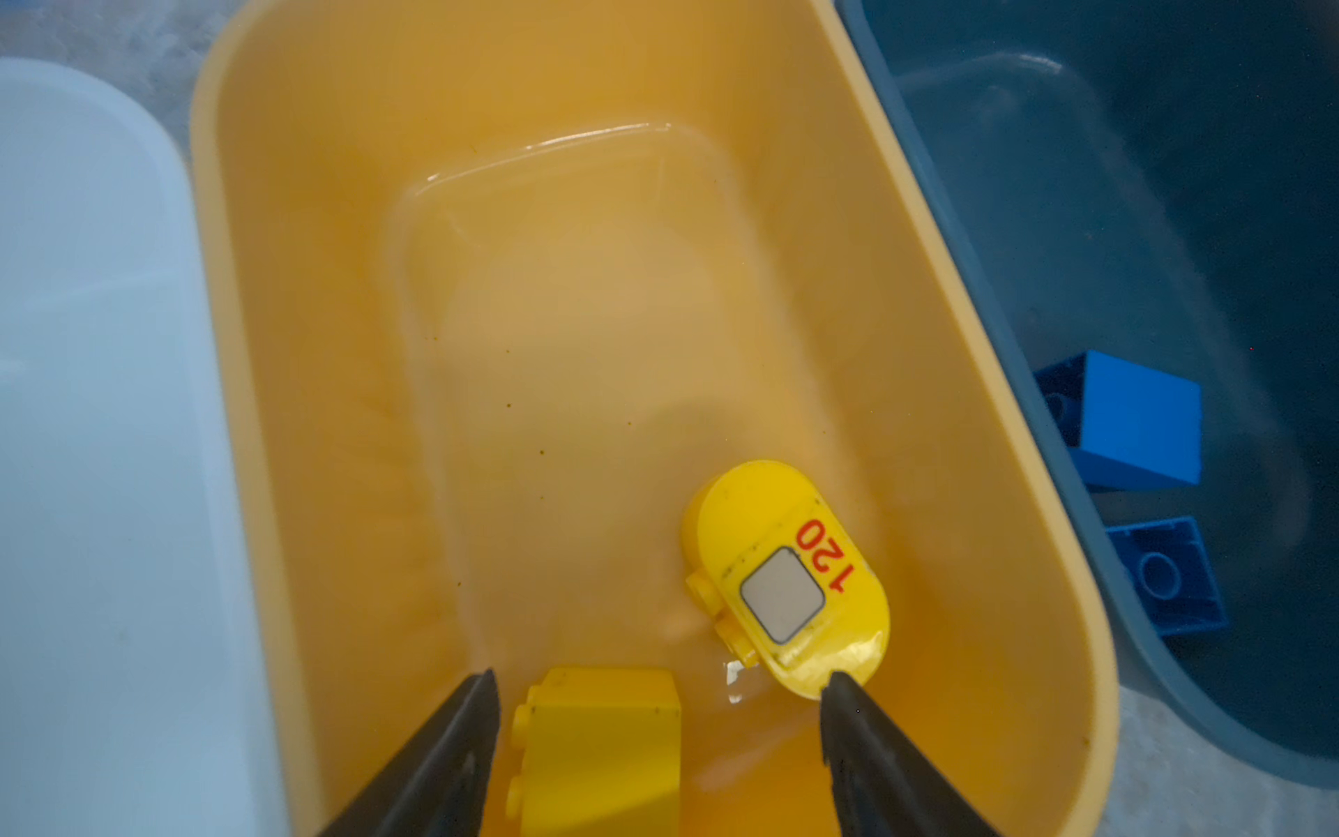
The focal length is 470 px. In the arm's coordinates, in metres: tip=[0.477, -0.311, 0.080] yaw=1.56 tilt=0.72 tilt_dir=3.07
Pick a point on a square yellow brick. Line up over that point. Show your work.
Square yellow brick: pixel (599, 747)
Spot straight below the gripper: (643, 646)
Offset right in the image ≈ -0.012 m
Offset up in the image ≈ -0.016 m
Image right, in the arm's axes = (cos(yaw), sin(yaw)) = (cos(1.56), sin(1.56)) = (0.011, 1.000)
Image up, in the arm's axes = (-sin(yaw), cos(yaw)) = (-1.000, 0.011)
Move = offset right * image right + offset up * image up = -0.012 * (0.011, 1.000) + (-0.016) * (-1.000, 0.011) = (0.016, -0.012) m
New position = tip + move = (0.477, -0.311) + (0.016, -0.012) = (0.493, -0.323) m
Distance to move = sqrt(0.016^2 + (-0.012)^2) = 0.02000 m
Lined up before the move (within 0.02 m)? 0.02000 >= 0.02, so no
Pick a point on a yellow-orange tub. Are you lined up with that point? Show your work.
Yellow-orange tub: pixel (305, 360)
Spot straight below the gripper: (643, 646)
Offset right in the image ≈ -0.084 m
Offset up in the image ≈ 0.070 m
Image right, in the arm's axes = (cos(yaw), sin(yaw)) = (cos(1.56), sin(1.56)) = (0.011, 1.000)
Image up, in the arm's axes = (-sin(yaw), cos(yaw)) = (-1.000, 0.011)
Move = offset right * image right + offset up * image up = -0.084 * (0.011, 1.000) + 0.070 * (-1.000, 0.011) = (-0.071, -0.083) m
New position = tip + move = (0.477, -0.311) + (-0.071, -0.083) = (0.406, -0.394) m
Distance to move = sqrt((-0.071)^2 + (-0.083)^2) = 0.109 m
Lined up (within 0.02 m)? 0.109 >= 0.02, so no
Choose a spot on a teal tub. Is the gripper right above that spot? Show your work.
Teal tub: pixel (1086, 181)
Spot straight below the gripper: (643, 646)
Offset right in the image ≈ 0.188 m
Offset up in the image ≈ 0.170 m
Image right, in the arm's axes = (cos(yaw), sin(yaw)) = (cos(1.56), sin(1.56)) = (0.011, 1.000)
Image up, in the arm's axes = (-sin(yaw), cos(yaw)) = (-1.000, 0.011)
Move = offset right * image right + offset up * image up = 0.188 * (0.011, 1.000) + 0.170 * (-1.000, 0.011) = (-0.168, 0.190) m
New position = tip + move = (0.477, -0.311) + (-0.168, 0.190) = (0.309, -0.121) m
Distance to move = sqrt((-0.168)^2 + 0.190^2) = 0.254 m
Lined up (within 0.02 m)? 0.254 >= 0.02, so no
